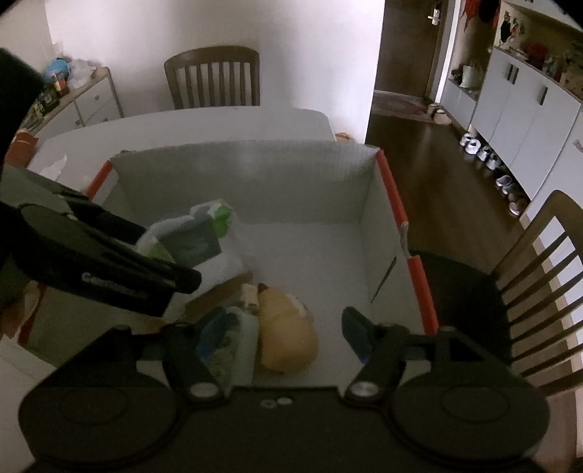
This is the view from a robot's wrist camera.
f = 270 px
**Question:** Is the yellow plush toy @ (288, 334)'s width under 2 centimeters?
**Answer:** no

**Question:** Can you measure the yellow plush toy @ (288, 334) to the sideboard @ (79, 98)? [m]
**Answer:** Straight line: 1.283 meters.

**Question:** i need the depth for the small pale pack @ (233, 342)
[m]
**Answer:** Roughly 0.185 meters from the viewpoint.

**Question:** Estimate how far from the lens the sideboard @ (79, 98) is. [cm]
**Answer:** It's 77.6 centimeters away.

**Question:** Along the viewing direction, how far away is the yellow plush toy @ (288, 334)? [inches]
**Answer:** Looks like 7.4 inches.

